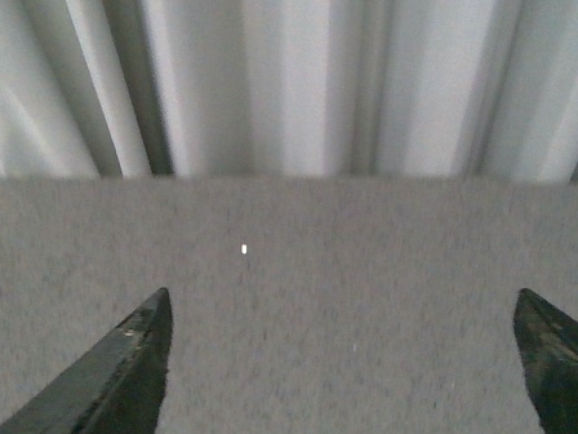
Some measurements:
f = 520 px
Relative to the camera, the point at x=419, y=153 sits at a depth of 21.1 inches.
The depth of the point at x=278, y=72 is 19.5 inches.
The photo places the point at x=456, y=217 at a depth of 19.0 inches.
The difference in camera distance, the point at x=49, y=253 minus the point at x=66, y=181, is -2.9 inches.
